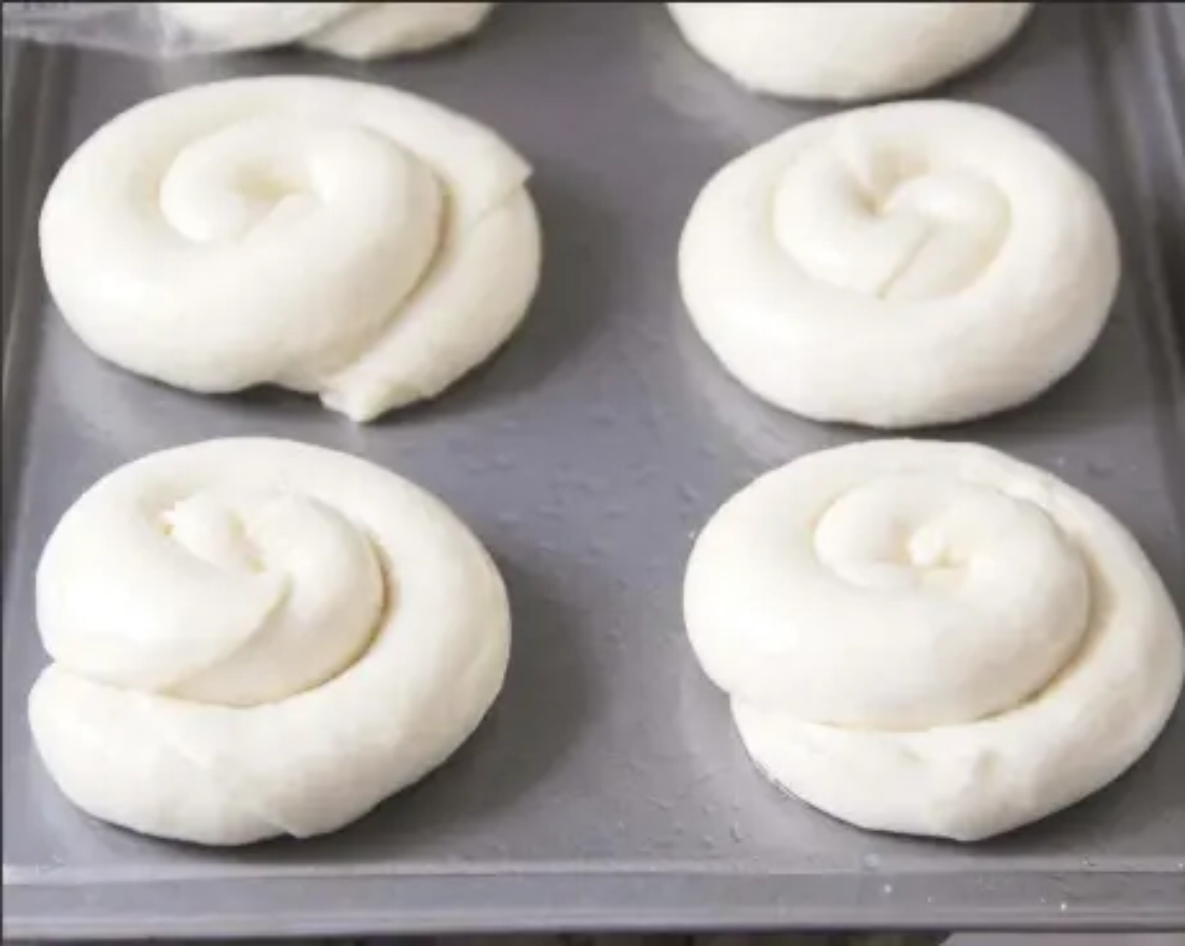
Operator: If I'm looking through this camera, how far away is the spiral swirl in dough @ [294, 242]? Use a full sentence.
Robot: The spiral swirl in dough @ [294, 242] has a depth from the camera of 0.596m.
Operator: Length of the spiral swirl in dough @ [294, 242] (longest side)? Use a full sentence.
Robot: The estimate for the length of the spiral swirl in dough @ [294, 242] is 0.100m.
